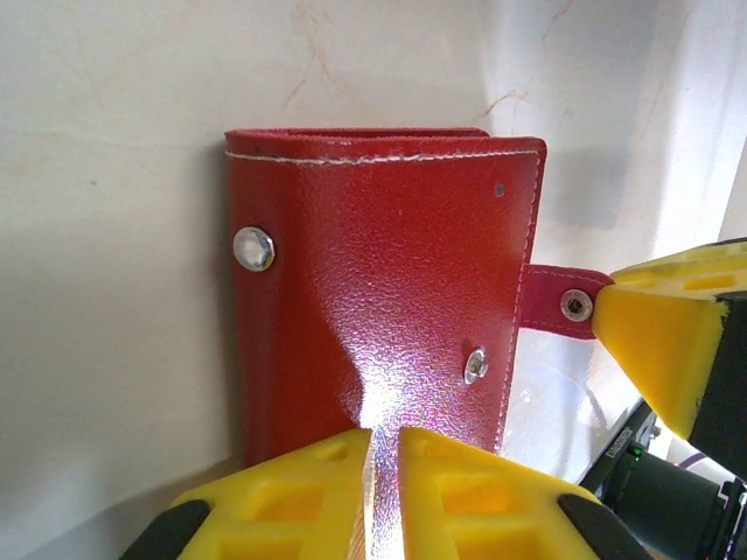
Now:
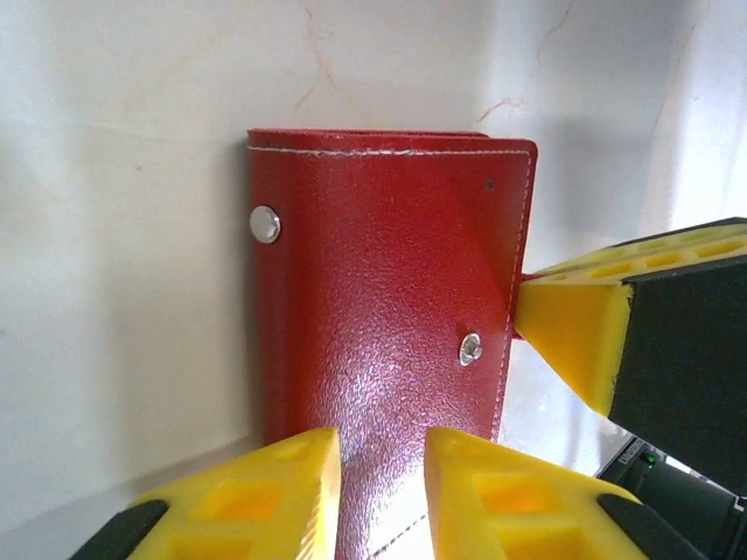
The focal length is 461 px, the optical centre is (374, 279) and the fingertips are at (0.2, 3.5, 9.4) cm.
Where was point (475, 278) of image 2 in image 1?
[482, 291]
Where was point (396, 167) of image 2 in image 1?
[404, 175]
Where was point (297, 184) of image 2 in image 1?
[291, 198]
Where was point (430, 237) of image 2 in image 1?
[437, 251]
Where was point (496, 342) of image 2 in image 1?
[501, 356]
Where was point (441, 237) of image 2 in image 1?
[449, 250]
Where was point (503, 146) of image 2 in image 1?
[513, 146]
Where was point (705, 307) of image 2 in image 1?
out of view
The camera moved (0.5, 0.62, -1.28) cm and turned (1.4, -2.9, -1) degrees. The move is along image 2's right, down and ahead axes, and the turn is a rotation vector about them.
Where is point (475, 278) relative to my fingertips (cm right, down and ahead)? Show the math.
In image 1: (482, 291)
Lens distortion: small
Corrected for the turn = (482, 291) rotated by (-1.4, 2.9, 1) degrees = (507, 305)
Parallax in x = 507 − 475 = 32 px
Pixels from centre = 507 − 374 = 133 px
Depth = (focal length × move right − pixels from centre × move ahead) / parallax = (461 × 0.5 − 133 × (-1.28)) / 32 = (230.5 − (-170.24)) / 32 = 400.74 / 32 = 12.5 cm
Right of the camera = (x − centre x) × depth / focal length = (475 − 374) × 12.5 / 461 = 2.7 cm
Down from the camera = (y − centre y) × depth / focal length = (278 − 279) × 12.5 / 461 = 0.0 cm
Offset = (right, down, depth) − fingertips = (2.7, 0.0, 12.5) − (0.2, 3.5, 9.4) = (2.5, -3.5, 3.1) cm
Between the fingers? no
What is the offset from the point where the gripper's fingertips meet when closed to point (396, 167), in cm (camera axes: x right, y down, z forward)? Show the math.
In image 1: (404, 175)
Lens distortion: small
Corrected for the turn = (404, 175) rotated by (-1.4, 2.9, 1) degrees = (429, 187)
Parallax in x = 429 − 396 = 33 px
Pixels from centre = 429 − 374 = 55 px
Depth = (focal length × move right − pixels from centre × move ahead) / parallax = (461 × 0.5 − 55 × (-1.28)) / 33 = (230.5 − (-70.4)) / 33 = 300.9 / 33 = 9.1 cm
Right of the camera = (x − centre x) × depth / focal length = (396 − 374) × 9.1 / 461 = 0.4 cm
Down from the camera = (y − centre y) × depth / focal length = (167 − 279) × 9.1 / 461 = -2.2 cm
Offset = (right, down, depth) − fingertips = (0.4, -2.2, 9.1) − (0.2, 3.5, 9.4) = (0.2, -5.7, -0.3) cm
Between the fingers? no
